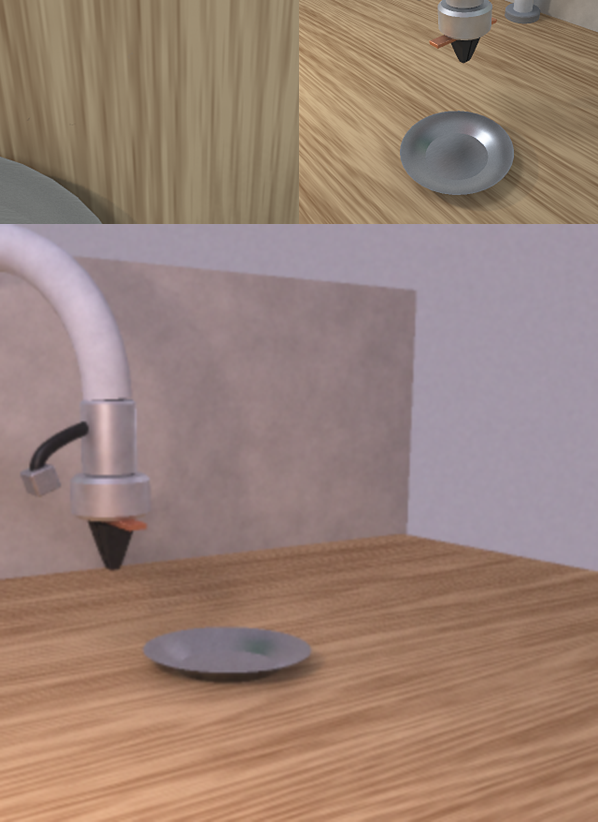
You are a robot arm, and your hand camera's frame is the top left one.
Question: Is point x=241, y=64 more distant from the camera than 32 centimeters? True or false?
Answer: false

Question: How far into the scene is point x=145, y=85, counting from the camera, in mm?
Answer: Maybe 182 millimeters.

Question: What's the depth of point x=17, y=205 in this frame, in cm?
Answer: That's 19.2 centimeters.

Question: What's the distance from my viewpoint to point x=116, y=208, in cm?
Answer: Maybe 20.3 centimeters.

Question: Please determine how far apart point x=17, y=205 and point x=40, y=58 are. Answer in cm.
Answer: Around 7.6 centimeters, point to point.

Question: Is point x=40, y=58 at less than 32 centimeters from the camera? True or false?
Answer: true

